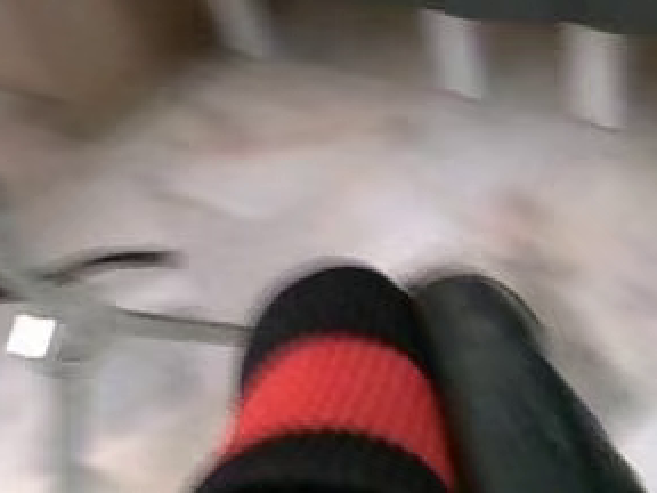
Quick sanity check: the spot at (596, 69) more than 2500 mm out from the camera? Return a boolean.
false
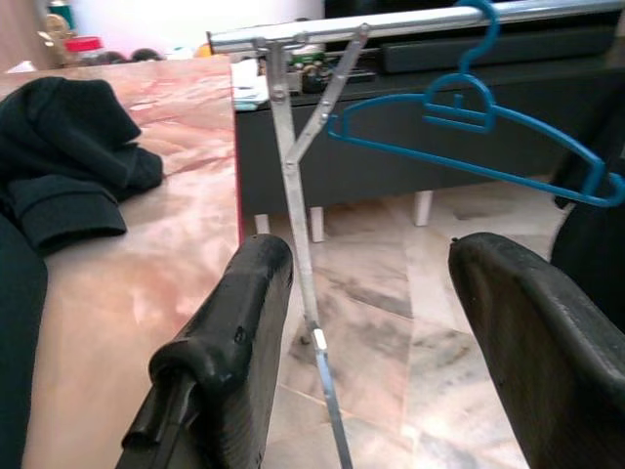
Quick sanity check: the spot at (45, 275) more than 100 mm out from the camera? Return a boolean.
true
